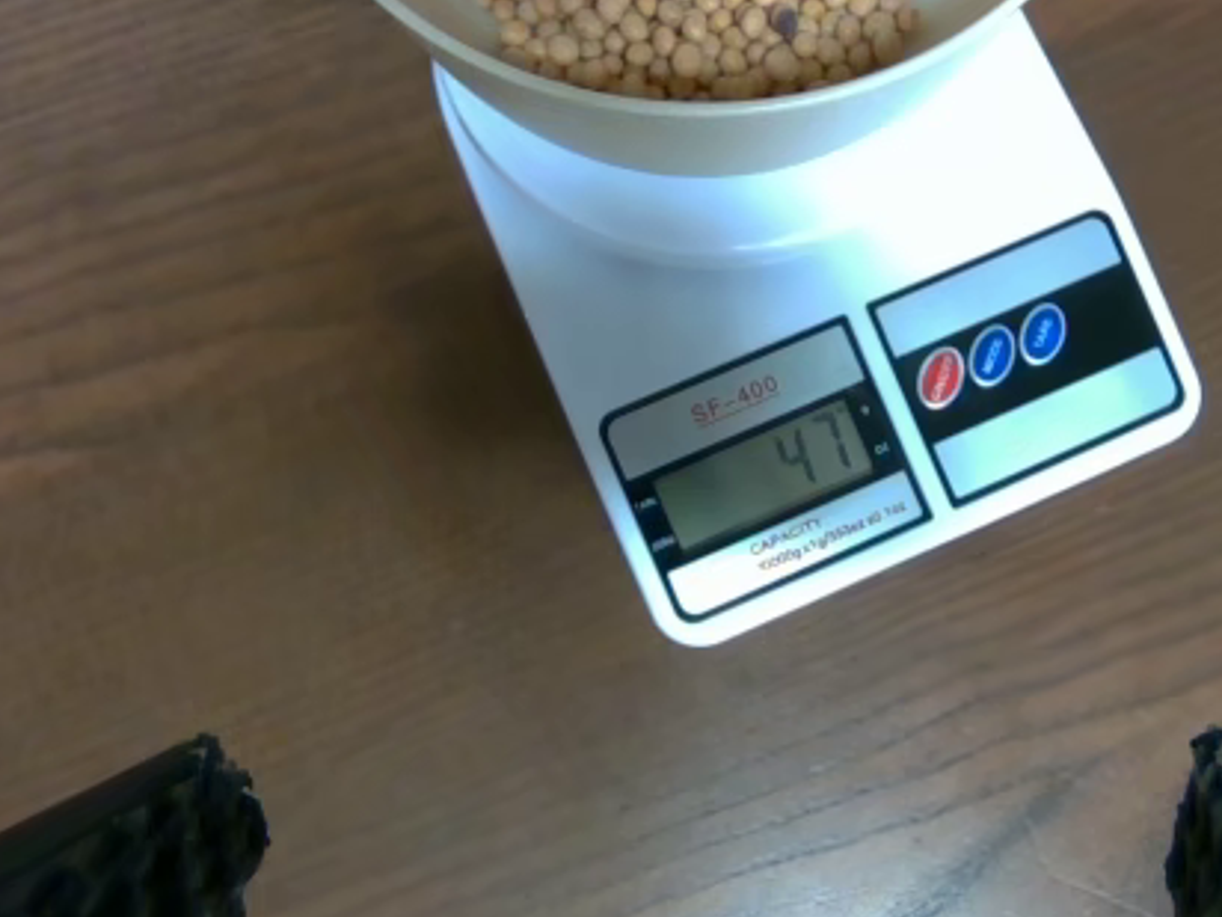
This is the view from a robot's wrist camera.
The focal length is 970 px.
- The display, length end to end?
A. 5.1 centimeters
B. 10.7 centimeters
- A
- Could you tell me the width of the display?
A. 4.2 centimeters
B. 2.0 centimeters
- B
- distance from camera to the display?
A. 78.3 centimeters
B. 24.1 centimeters
C. 52.9 centimeters
D. 35.7 centimeters
- B
- what is distance of the white scale to the camera
A. 24.3 centimeters
B. 42.6 centimeters
- A
- Give an estimate of the distance between the display seen at <790, 461> and the white scale seen at <864, 351>.
A. 6.8 centimeters
B. 3.4 centimeters
- B
